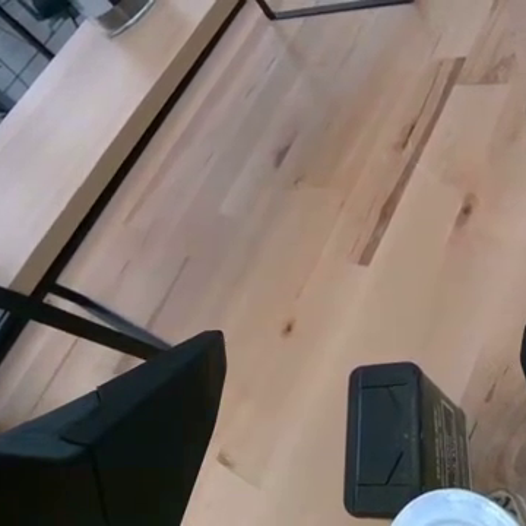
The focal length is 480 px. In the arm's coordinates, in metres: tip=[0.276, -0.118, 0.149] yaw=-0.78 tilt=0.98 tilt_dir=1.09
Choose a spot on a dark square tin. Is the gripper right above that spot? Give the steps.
Dark square tin: pixel (396, 437)
Going straight down, the gripper lands at: (480, 464)
Offset right in the image ≈ -0.018 m
Offset up in the image ≈ -0.001 m
Image right, in the arm's axes = (cos(yaw), sin(yaw)) = (cos(-0.78), sin(-0.78)) = (0.711, -0.703)
Image up, in the arm's axes = (-sin(yaw), cos(yaw)) = (0.703, 0.711)
Move = offset right × image right + offset up × image up = -0.018 × (0.711, -0.703) + (-0.001) × (0.703, 0.711) = (-0.014, 0.012) m
Goal = tip + move = (0.276, -0.118) + (-0.014, 0.012) = (0.262, -0.106) m
Length of the move = √((-0.014)² + 0.012²) = 0.018 m
Lined up (within 0.02 m)? 0.018 < 0.02, so yes
